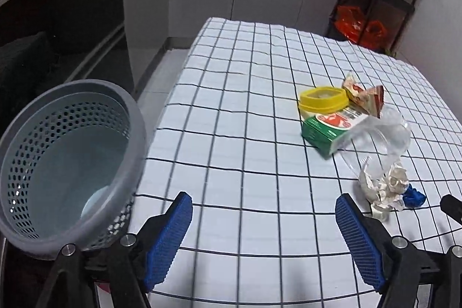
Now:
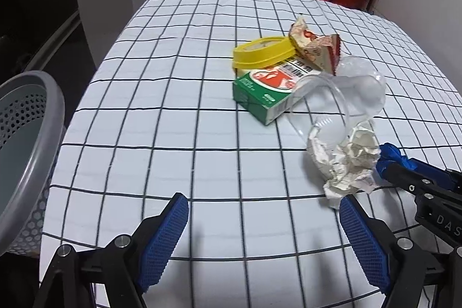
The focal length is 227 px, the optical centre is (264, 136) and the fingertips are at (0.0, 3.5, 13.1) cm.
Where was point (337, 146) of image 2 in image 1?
[381, 178]
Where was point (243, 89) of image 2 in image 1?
[313, 127]
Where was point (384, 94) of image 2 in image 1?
[409, 137]
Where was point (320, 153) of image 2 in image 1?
[369, 182]
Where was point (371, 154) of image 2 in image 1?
[403, 184]
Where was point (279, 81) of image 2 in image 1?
[338, 122]
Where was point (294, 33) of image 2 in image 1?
[347, 85]
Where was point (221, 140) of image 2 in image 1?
[296, 169]
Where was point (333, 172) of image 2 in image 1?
[378, 196]
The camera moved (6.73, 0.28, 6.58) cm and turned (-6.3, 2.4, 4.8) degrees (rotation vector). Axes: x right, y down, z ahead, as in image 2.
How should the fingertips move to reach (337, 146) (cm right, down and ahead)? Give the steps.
In image 1: (381, 178)
Lens distortion: too large to triangulate
Depth by eye ≈ 16.5 cm
Right of the camera ≈ 5.5 cm
Down from the camera ≈ 0.8 cm
Offset = (right, down, depth) - fingertips = (5.5, 0.8, 16.5) - (0.0, 3.5, 13.1) = (5.5, -2.7, 3.4) cm
Between the fingers? no
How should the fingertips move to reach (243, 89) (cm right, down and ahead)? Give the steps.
In image 1: (313, 127)
Lens distortion: small
With the camera's turn undone = (313, 127) rotated by (6.3, -2.4, -4.8) degrees = (302, 98)
Parallax in x = 302 - 243 = 59 px
Pixels from centre = 302 - 264 = 38 px
Depth = (focal length * move right - pixels from centre * move ahead) / parallax = (227 * 6.73 - 38 * 6.58) / 59 = (1527.71 - 250.04) / 59 = 1277.67 / 59 = 21.7 cm
Right of the camera = (x - centre x) * depth / focal length = (243 - 264) * 21.7 / 227 = -2.0 cm
Down from the camera = (y - centre y) * depth / focal length = (89 - 136) * 21.7 / 227 = -4.5 cm
Offset = (right, down, depth) - fingertips = (-2.0, -4.5, 21.7) - (0.0, 3.5, 13.1) = (-2.0, -8.0, 8.6) cm
Between the fingers? no
